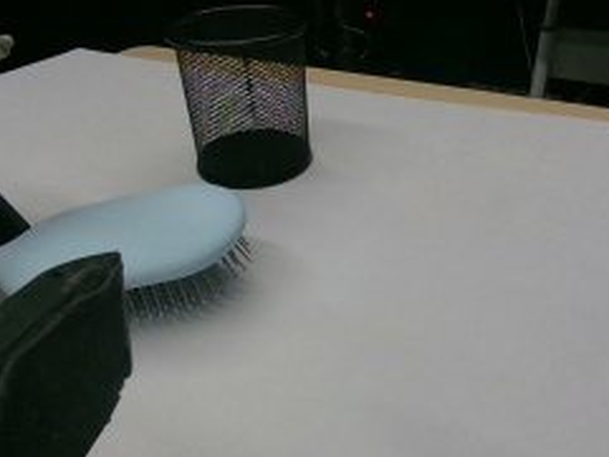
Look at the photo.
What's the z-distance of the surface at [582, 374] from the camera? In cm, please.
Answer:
Roughly 22.2 centimeters from the viewpoint.
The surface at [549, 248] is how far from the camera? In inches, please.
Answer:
Approximately 11.5 inches.
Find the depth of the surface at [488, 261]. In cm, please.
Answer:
28.9 centimeters.
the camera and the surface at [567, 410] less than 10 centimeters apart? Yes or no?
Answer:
no
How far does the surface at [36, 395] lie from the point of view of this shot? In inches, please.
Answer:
I'd estimate 2.5 inches.
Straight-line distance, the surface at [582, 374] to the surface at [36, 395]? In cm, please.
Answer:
Best guess: 21.9 centimeters.
